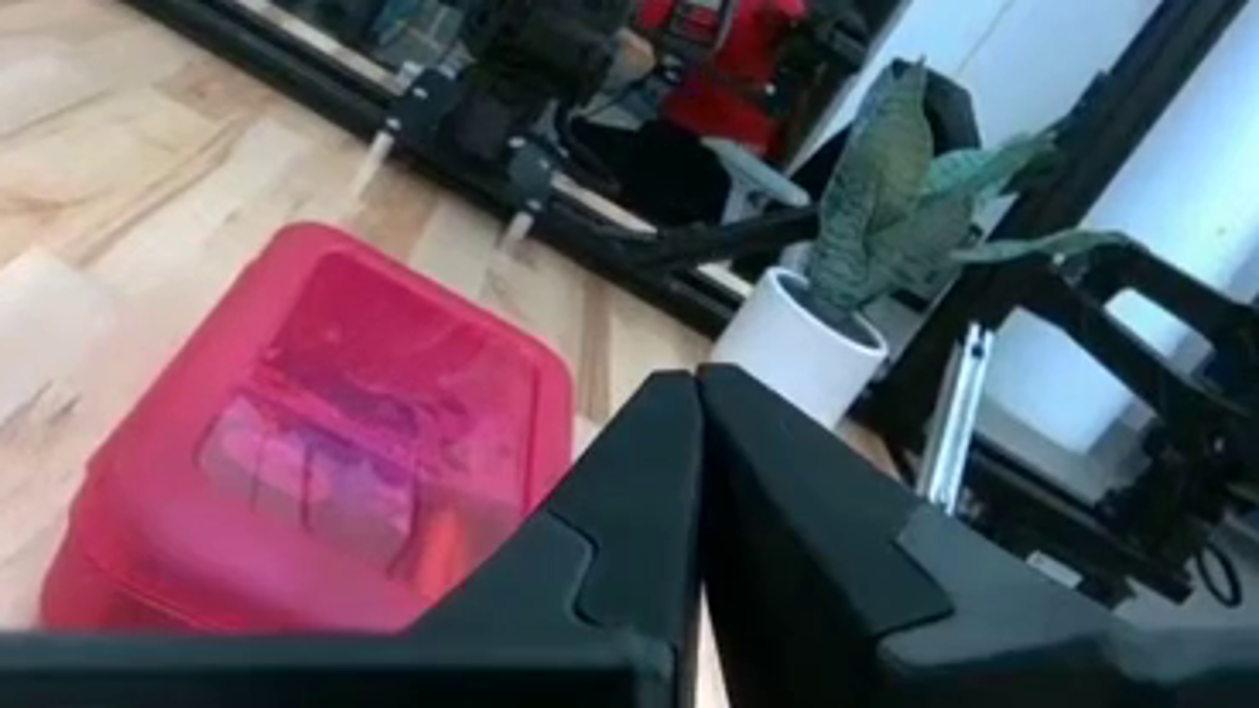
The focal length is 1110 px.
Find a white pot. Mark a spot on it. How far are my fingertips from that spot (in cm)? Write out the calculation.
Where the fingertips would meet: pixel (688, 418), depth: about 11.0 cm
White pot: pixel (785, 347), depth: about 70.5 cm
Forward = object depth - fingertip depth = 70.5 - 11.0 = 59.5 cm
Right of the fingertips: about 11.6 cm
Down from the fingertips: about 5.9 cm
Straight-line distance = sqrt(forward^2 + right^2 + down^2) = sqrt(59.5^2 + 11.6^2 + 5.9^2) = 60.9 cm
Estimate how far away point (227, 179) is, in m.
0.59
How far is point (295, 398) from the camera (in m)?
0.41
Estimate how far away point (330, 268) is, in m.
0.44
